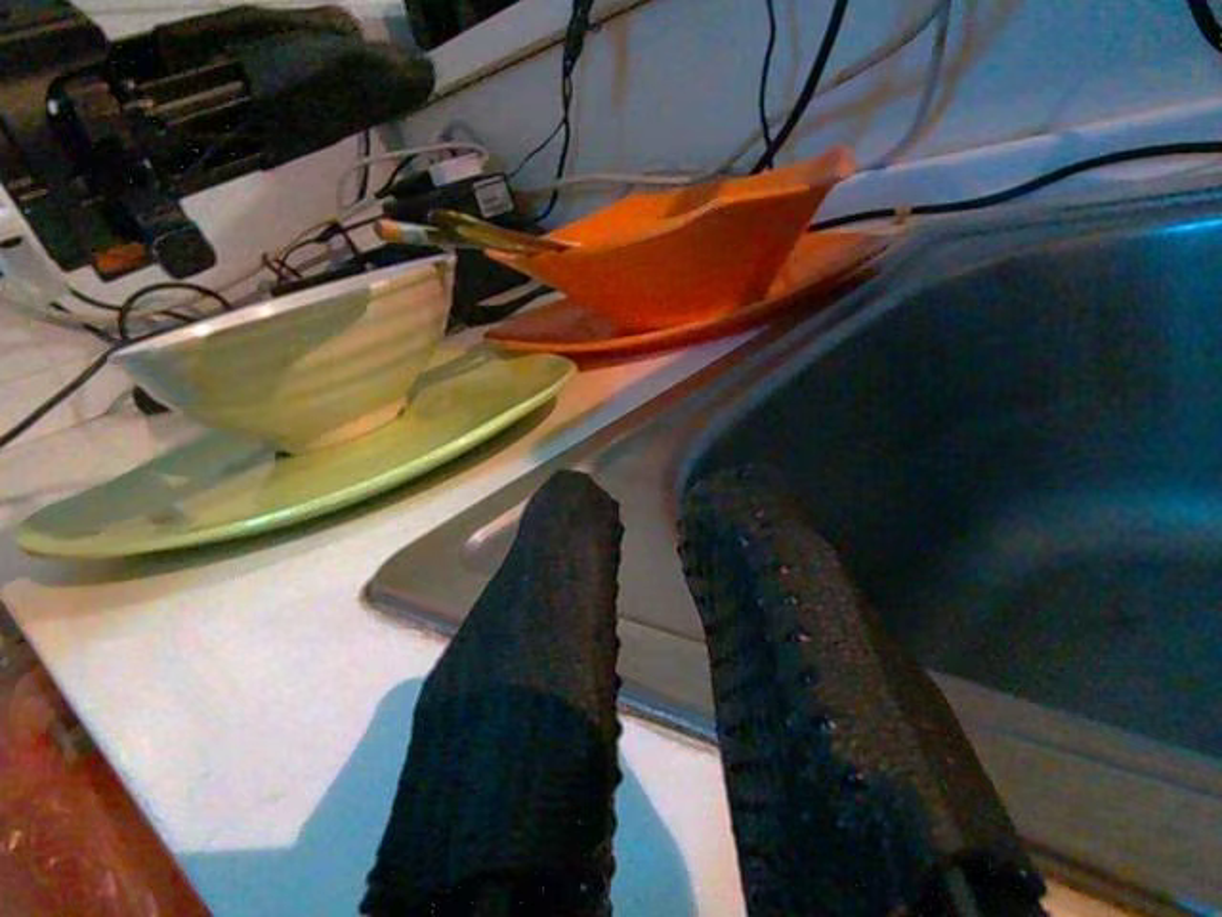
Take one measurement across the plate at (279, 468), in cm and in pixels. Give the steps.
Real span: about 22.2 cm
Opposite edges: (43, 554), (571, 363)
Apparent span = sqrt((571 - 43)^2 + (554 - 363)^2) = 561 px
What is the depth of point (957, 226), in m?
0.43
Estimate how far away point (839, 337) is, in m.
0.33
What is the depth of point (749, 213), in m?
0.34
